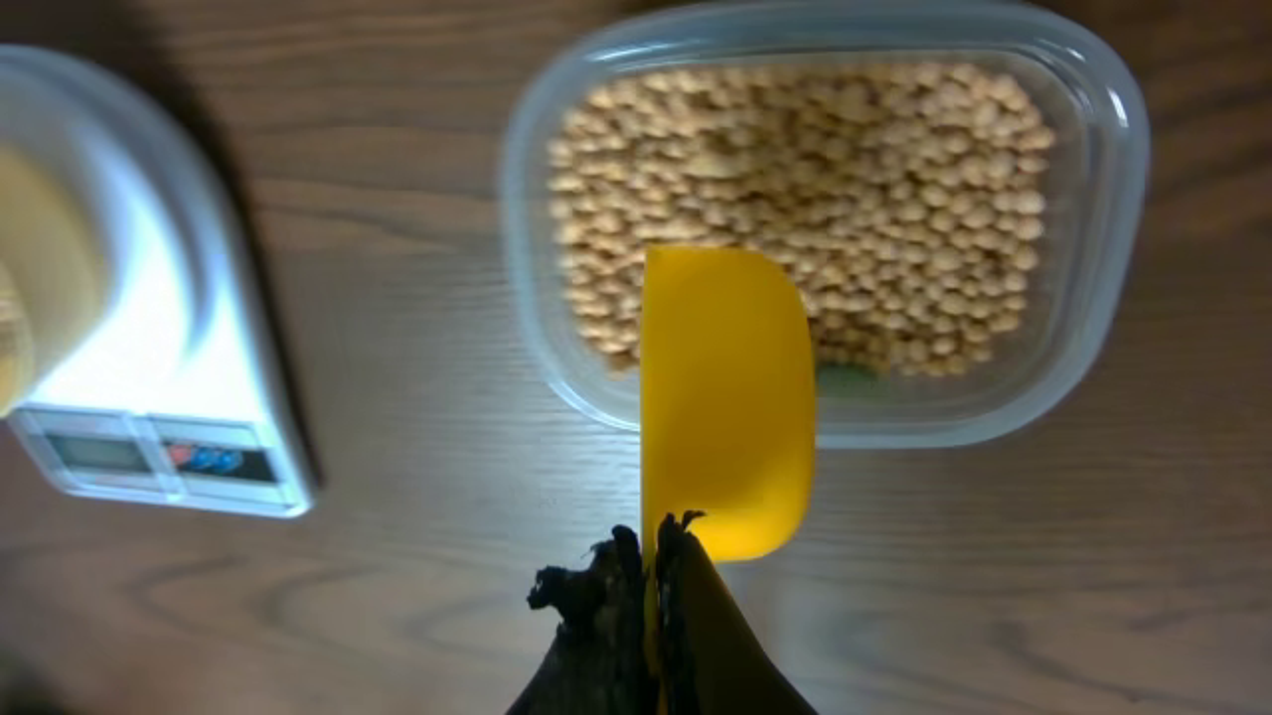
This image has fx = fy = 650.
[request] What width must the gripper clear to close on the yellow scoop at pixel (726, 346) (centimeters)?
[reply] About 3.2 cm across.
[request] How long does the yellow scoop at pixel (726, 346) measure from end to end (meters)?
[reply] I'd say 0.057 m.
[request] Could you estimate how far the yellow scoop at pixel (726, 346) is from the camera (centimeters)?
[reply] I'd estimate 11.6 cm.
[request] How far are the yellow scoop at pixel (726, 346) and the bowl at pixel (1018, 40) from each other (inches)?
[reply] My estimate is 4.3 in.
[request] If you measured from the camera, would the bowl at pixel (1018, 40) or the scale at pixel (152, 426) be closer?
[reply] The closer one is the bowl.
